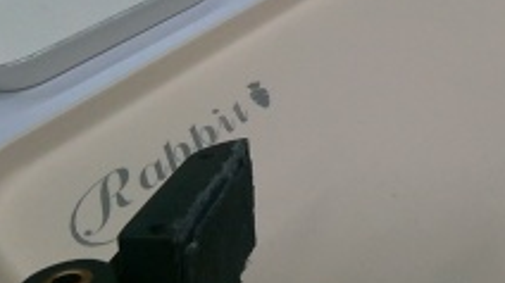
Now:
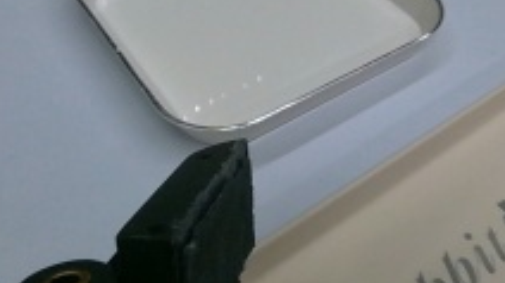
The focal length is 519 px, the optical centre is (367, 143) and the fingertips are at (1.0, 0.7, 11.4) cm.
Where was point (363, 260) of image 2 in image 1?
[119, 141]
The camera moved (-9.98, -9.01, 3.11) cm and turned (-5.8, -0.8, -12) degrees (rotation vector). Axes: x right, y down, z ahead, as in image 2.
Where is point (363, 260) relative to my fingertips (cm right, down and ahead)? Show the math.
Match in image 1: (119, 141)
Lens distortion: small
With the camera's turn undone = (119, 141) rotated by (5.8, 0.8, 12) degrees = (137, 38)
Parallax in x = 137 − 363 = -226 px
Pixels from centre = 137 − 367 = -230 px
Depth = (focal length × move right − pixels from centre × move ahead) ÷ parallax = (519 × (-9.98) − (-230) × 3.11) ÷ (-226) = (-5179.62 − (-715.3)) ÷ (-226) = -4464.32 ÷ (-226) = 19.8 cm
Right of the camera = (x − centre x) × depth ÷ focal length = (363 − 367) × 19.8 ÷ 519 = -0.2 cm
Down from the camera = (y − centre y) × depth ÷ focal length = (260 − 143) × 19.8 ÷ 519 = 4.5 cm
Offset = (right, down, depth) − fingertips = (-0.2, 4.5, 19.8) − (1.0, 0.7, 11.4) = (-1.2, 3.8, 8.4) cm
If I closed now, would that point be between the fingertips? no
